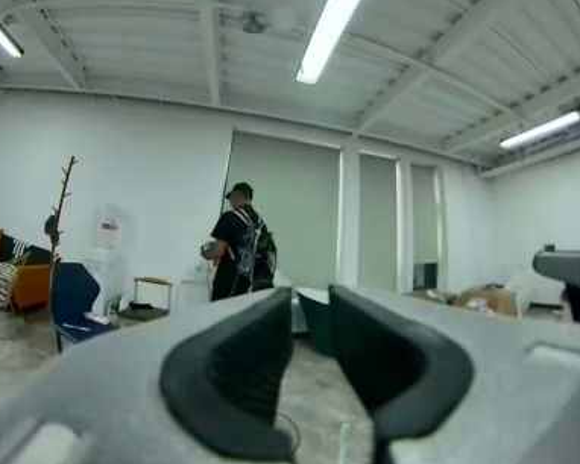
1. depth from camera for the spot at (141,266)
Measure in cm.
roughly 235.0 centimetres
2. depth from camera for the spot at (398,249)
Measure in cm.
roughly 317.8 centimetres
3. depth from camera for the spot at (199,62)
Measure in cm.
roughly 183.7 centimetres
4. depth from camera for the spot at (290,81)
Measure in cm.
roughly 208.8 centimetres
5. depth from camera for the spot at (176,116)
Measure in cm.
roughly 244.0 centimetres
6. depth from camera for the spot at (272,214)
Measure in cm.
roughly 279.6 centimetres
